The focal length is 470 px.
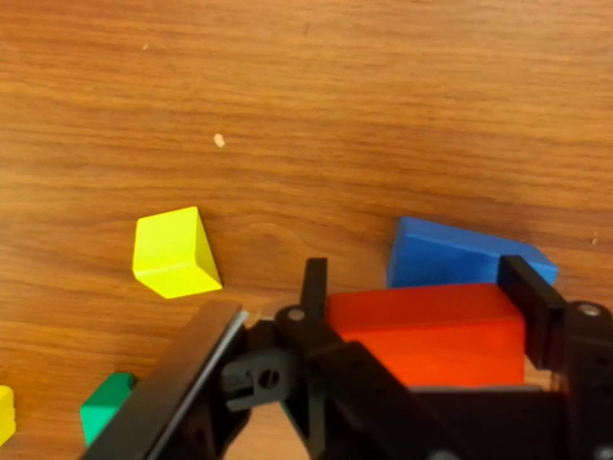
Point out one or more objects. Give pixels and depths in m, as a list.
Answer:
- yellow wedge [172,252]: 0.208 m
- orange block [441,352]: 0.144 m

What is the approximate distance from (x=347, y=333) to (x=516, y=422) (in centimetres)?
6.6

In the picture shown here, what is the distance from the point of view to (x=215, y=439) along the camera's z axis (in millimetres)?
102

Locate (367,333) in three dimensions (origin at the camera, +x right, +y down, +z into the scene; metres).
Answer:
(0.019, 0.032, 0.144)

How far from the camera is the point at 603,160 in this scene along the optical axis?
191 millimetres

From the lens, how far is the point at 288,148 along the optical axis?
21.0 centimetres

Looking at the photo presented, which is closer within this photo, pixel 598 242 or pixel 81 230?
pixel 598 242

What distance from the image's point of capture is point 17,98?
0.226m

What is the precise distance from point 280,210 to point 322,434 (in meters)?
0.127

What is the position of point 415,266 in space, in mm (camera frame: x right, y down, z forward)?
(43, 14, 180)

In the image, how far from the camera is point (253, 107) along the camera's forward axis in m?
0.208

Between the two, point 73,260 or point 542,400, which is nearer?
point 542,400

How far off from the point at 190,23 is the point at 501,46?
0.131m

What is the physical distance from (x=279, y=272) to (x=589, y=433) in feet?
0.536

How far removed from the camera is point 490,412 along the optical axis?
87 mm

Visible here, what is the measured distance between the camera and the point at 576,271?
0.668 feet

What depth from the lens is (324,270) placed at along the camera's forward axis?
0.150m

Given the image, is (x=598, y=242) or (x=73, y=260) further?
(x=73, y=260)
